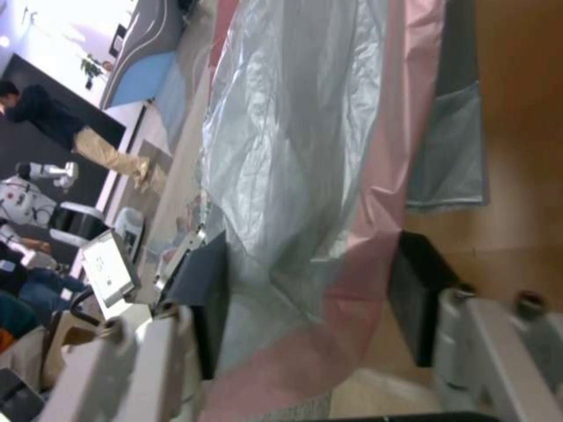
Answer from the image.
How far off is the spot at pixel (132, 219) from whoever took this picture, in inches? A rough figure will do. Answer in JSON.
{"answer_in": 102}
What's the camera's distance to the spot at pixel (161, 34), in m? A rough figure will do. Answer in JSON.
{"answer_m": 4.76}
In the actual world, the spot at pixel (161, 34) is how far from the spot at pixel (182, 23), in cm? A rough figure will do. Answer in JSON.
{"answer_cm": 38}
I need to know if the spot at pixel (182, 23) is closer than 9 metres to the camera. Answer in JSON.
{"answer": true}
